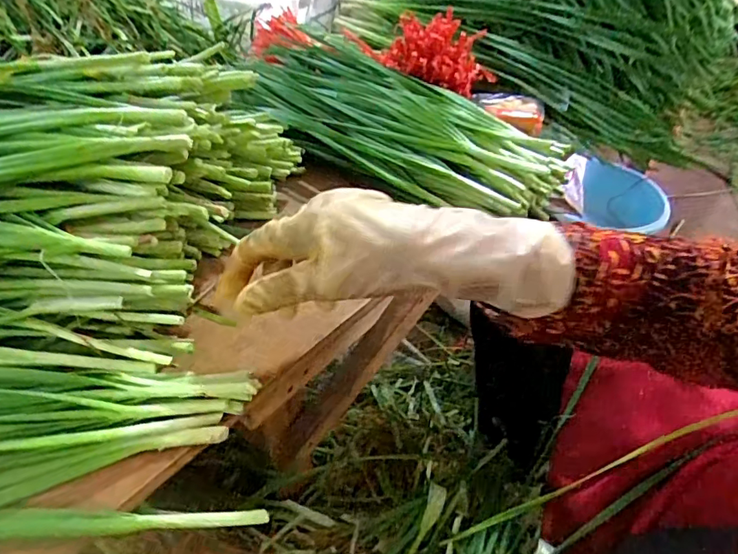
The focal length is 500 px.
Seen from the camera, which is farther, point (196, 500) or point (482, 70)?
point (482, 70)

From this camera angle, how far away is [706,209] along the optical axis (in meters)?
1.33

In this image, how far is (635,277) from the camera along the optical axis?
0.30m

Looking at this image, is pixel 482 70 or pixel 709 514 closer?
pixel 709 514

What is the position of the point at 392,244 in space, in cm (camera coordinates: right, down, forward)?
(1.2, -1.7, 26.4)

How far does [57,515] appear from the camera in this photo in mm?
259

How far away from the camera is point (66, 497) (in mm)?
272

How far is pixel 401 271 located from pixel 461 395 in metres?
0.61

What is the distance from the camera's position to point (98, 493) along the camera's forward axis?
278mm

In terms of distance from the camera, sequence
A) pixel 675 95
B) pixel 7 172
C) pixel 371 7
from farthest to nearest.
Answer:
1. pixel 371 7
2. pixel 675 95
3. pixel 7 172

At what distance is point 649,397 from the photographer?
1.374 feet

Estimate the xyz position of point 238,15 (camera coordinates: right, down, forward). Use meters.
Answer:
(-0.362, -0.728, 1.386)

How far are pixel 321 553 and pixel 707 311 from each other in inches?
15.18

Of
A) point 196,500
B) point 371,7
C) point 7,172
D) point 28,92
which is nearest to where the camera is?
point 7,172

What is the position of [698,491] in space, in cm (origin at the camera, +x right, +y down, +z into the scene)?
(24.2, 15.7, 36.4)

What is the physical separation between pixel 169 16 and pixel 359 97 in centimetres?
66.0

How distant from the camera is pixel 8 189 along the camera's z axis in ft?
0.99

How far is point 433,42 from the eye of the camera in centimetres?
55.2

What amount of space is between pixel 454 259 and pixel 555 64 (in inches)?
18.11

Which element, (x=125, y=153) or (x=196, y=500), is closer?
(x=125, y=153)

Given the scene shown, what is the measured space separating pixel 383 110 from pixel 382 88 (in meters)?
0.03

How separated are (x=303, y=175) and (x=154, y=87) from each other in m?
0.18

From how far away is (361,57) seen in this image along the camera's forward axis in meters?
0.59
